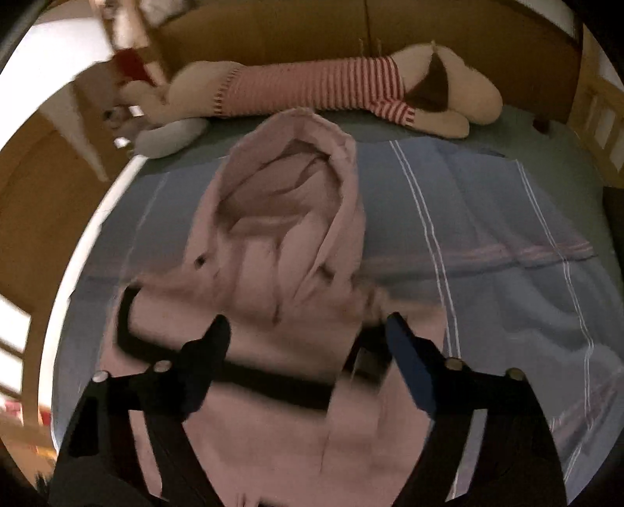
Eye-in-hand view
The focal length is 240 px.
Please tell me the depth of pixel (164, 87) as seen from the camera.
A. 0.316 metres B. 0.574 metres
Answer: B. 0.574 metres
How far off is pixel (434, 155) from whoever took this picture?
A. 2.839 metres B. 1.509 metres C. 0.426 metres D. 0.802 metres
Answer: C. 0.426 metres
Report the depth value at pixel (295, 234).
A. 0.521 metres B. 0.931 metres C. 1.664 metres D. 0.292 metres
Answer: D. 0.292 metres
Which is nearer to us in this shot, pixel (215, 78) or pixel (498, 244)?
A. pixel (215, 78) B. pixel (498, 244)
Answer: B. pixel (498, 244)
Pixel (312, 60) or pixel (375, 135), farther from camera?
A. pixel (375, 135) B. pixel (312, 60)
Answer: B. pixel (312, 60)
